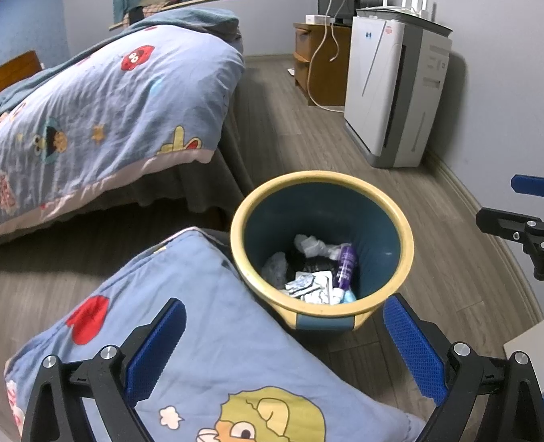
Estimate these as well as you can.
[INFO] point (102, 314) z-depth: 28.0cm
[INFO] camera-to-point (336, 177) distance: 41.4cm
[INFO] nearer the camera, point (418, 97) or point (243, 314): point (243, 314)
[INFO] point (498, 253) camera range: 54.9cm
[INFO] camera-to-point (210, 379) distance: 23.1cm
